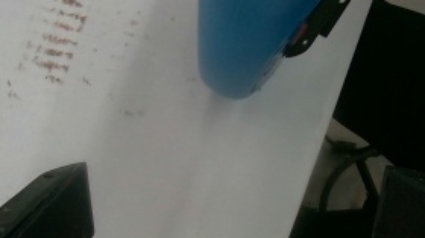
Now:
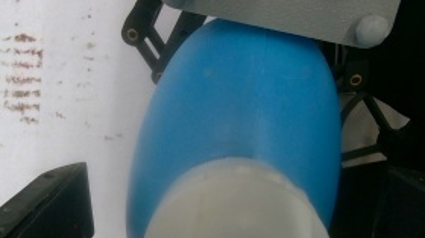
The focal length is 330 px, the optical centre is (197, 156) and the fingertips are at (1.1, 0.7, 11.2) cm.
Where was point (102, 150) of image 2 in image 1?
[119, 125]
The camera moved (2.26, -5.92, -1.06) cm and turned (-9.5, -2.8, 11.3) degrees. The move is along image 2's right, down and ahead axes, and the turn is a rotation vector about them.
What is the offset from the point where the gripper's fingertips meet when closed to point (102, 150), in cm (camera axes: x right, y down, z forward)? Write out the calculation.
Same point in image 1: (119, 125)
Lens distortion: small
Corrected for the turn = (119, 125) rotated by (9.5, 2.8, -11.3) degrees = (124, 84)
Parallax in y = 84 − 150 = -66 px
Pixels from centre = 84 − 156 = -72 px
Depth = (focal length × move down − pixels from centre × move ahead) ÷ parallax = (330 × (-5.92) − (-72) × (-1.06)) ÷ (-66) = (-1953.6 − 76.32) ÷ (-66) = -2029.92 ÷ (-66) = 30.8 cm
Right of the camera = (x − centre x) × depth ÷ focal length = (102 − 197) × 30.8 ÷ 330 = -8.9 cm
Down from the camera = (y − centre y) × depth ÷ focal length = (150 − 156) × 30.8 ÷ 330 = -0.6 cm
Offset = (right, down, depth) − fingertips = (-8.9, -0.6, 30.8) − (1.1, 0.7, 11.2) = (-10.0, -1.3, 19.6) cm
If I closed now, would that point be between the fingertips? no
